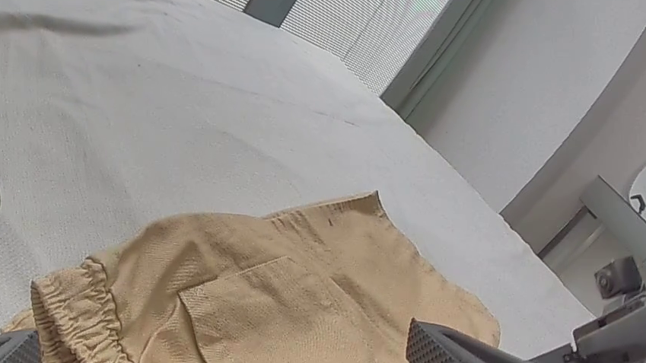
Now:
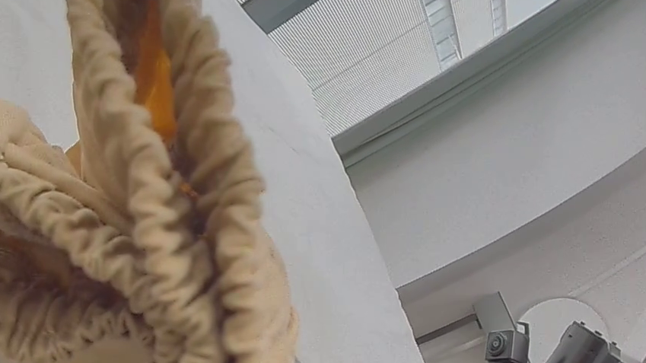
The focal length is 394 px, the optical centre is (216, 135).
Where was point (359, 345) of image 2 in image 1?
[482, 277]
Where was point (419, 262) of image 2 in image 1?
[513, 180]
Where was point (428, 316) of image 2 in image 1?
[542, 227]
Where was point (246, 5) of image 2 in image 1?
[249, 9]
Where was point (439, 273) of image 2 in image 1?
[534, 180]
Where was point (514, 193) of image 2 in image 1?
[574, 73]
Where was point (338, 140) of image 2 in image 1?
[387, 96]
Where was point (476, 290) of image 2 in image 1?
[577, 182]
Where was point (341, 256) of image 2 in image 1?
[433, 202]
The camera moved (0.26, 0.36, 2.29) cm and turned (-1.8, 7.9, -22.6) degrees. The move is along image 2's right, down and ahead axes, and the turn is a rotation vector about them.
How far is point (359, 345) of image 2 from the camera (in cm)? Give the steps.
Same point in image 1: (482, 277)
Lens distortion: too large to triangulate
Depth by eye ≈ 58.2 cm
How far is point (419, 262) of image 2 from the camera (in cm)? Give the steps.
Same point in image 1: (513, 180)
Lens distortion: too large to triangulate
Depth by eye ≈ 184.8 cm
